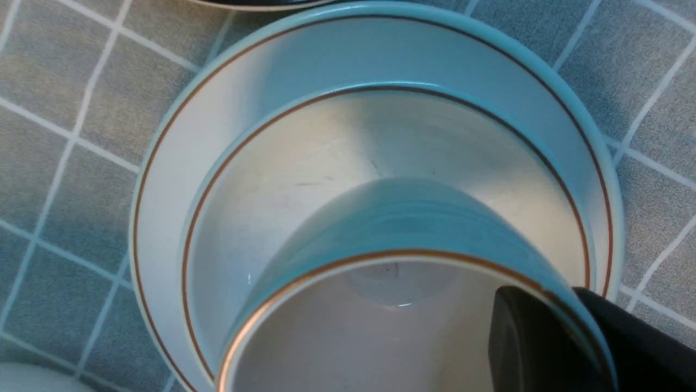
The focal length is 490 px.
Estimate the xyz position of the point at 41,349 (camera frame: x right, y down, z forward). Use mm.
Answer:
(-129, 62, 206)

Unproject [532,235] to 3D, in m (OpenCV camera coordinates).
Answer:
(0.065, 0.012, 0.176)

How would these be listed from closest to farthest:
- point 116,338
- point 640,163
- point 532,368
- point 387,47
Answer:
point 532,368
point 387,47
point 640,163
point 116,338

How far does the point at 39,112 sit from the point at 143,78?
4.3cm

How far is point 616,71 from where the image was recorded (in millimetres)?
175

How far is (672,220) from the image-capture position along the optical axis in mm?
184

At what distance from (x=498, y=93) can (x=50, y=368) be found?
0.211 metres

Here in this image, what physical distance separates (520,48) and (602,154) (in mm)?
44

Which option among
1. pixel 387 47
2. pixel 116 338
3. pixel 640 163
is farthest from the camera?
pixel 116 338

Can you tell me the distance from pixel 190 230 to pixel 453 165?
95 millimetres

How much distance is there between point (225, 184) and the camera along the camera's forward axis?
6.78 inches

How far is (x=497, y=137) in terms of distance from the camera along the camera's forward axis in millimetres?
166

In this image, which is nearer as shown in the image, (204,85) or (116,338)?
(204,85)

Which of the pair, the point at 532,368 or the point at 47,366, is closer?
the point at 532,368

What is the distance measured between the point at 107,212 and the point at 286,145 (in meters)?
0.079

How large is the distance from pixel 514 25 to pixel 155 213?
0.142 m

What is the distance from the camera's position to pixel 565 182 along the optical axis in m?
0.169

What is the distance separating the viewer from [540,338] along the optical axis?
0.307ft

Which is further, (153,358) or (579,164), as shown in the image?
(153,358)

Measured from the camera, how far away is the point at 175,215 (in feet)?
0.574

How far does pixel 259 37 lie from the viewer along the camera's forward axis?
6.23 inches

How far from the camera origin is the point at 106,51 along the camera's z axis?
18.1 centimetres

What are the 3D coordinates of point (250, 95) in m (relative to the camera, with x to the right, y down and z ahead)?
(-0.033, -0.036, 0.165)
